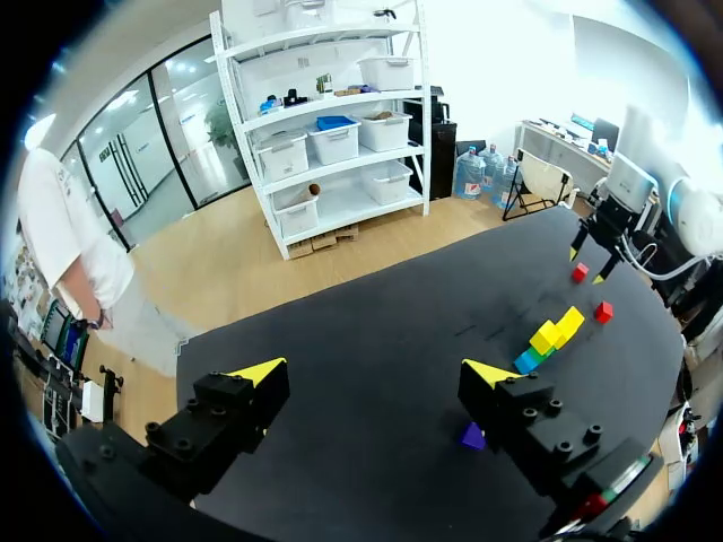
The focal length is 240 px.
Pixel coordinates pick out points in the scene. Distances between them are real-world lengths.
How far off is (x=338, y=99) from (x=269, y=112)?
40.7 centimetres

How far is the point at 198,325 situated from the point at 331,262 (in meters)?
1.04

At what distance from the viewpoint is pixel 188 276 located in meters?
1.60

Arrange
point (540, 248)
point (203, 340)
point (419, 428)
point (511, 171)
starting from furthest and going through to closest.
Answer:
point (511, 171), point (540, 248), point (203, 340), point (419, 428)

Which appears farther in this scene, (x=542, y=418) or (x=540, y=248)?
(x=540, y=248)

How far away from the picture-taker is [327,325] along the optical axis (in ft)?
1.28

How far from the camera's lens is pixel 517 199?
177.1 centimetres

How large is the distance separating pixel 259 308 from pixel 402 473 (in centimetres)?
134.3

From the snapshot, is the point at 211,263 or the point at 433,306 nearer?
the point at 433,306

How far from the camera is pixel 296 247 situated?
5.296ft

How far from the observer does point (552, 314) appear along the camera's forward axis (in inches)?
13.87

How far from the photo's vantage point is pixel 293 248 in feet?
5.28

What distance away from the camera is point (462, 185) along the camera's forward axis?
188.0cm

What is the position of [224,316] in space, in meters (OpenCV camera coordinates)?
(-0.963, 0.265, 1.315)

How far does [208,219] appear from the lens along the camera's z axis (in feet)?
7.21

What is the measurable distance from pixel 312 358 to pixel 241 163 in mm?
2976

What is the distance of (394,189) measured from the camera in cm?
159.3

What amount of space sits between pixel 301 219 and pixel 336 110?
84.4 cm

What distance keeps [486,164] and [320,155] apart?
1.43m

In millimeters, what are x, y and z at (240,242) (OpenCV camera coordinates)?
(-1145, -292, 1817)

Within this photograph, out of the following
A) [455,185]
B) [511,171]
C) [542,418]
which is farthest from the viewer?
[455,185]

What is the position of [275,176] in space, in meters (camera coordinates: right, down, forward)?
(-0.560, -0.571, 1.203)

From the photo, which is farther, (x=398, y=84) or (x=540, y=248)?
(x=398, y=84)
